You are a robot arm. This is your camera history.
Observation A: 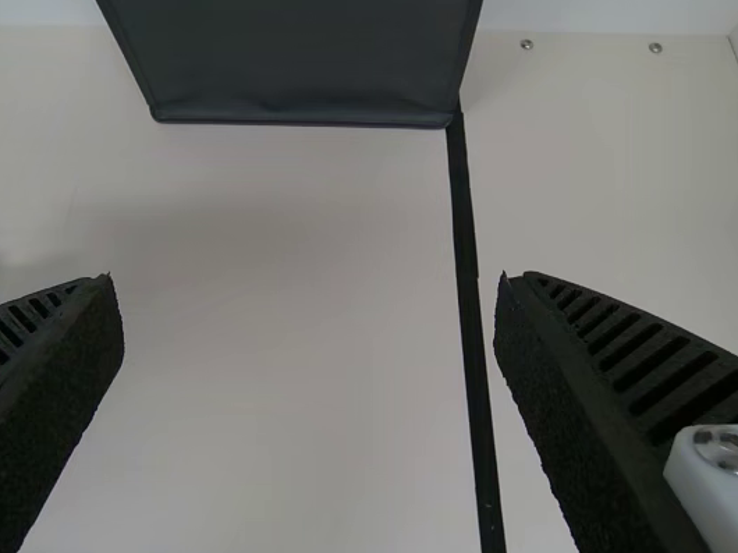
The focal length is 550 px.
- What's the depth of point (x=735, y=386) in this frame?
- roughly 7.9 cm
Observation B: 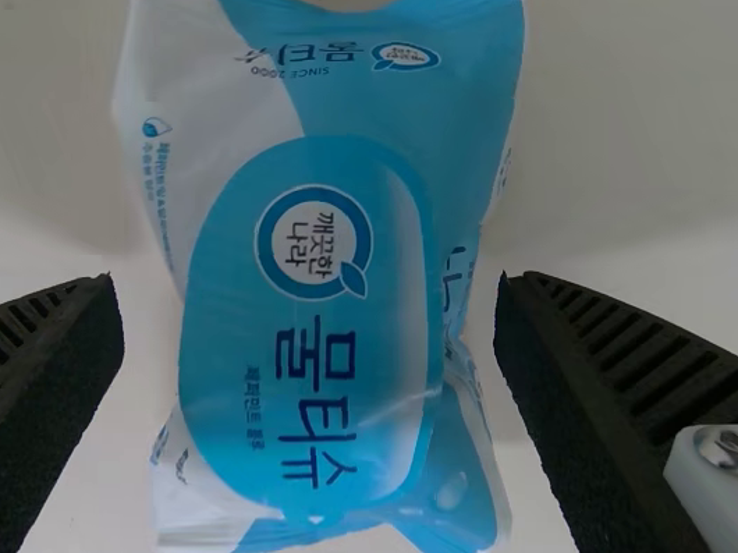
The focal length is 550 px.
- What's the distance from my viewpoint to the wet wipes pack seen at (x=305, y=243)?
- roughly 10.0 cm
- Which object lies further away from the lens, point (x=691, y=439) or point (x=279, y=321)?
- point (x=279, y=321)
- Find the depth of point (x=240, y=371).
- roughly 9.9 cm
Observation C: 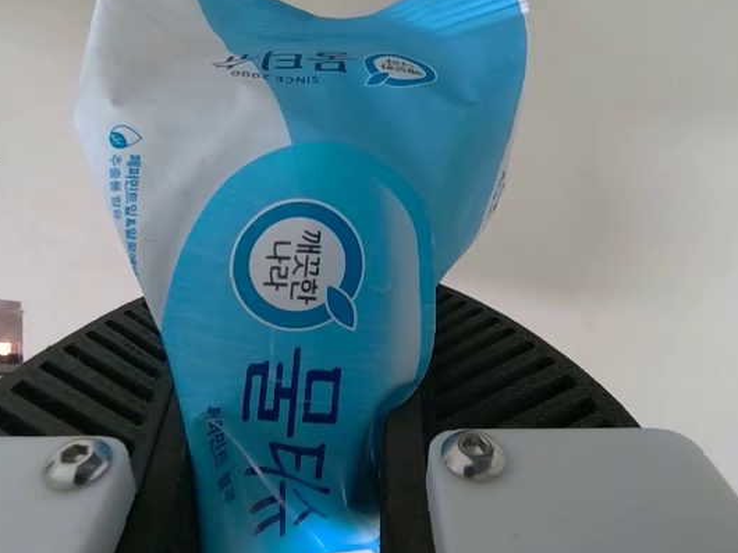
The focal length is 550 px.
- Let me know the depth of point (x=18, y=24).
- roughly 19.3 cm
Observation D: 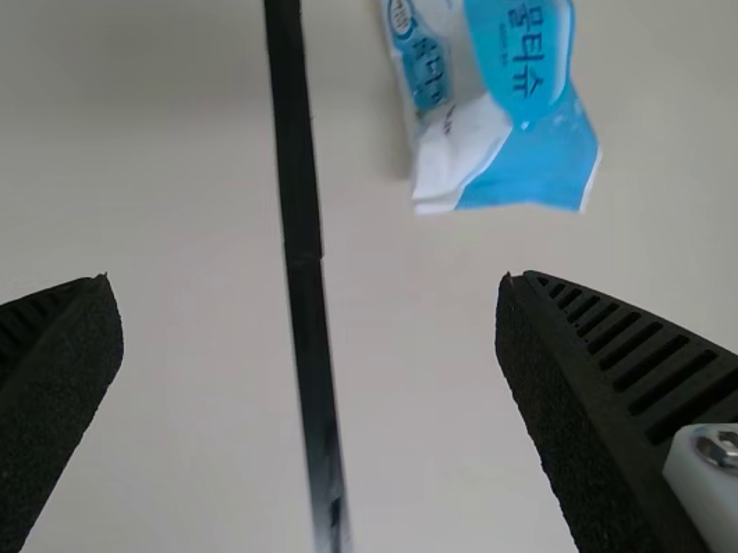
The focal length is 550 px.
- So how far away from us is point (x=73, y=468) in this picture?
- roughly 25.5 cm
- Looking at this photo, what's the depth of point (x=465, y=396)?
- roughly 28.8 cm
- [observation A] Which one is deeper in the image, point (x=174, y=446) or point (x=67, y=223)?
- point (x=67, y=223)
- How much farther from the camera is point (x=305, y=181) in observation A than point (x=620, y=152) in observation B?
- 35.1 cm
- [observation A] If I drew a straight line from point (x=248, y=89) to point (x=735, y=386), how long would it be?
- roughly 48.1 cm
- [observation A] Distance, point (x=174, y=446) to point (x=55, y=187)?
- roughly 26.6 cm
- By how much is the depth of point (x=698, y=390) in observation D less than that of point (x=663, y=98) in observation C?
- 12.2 cm
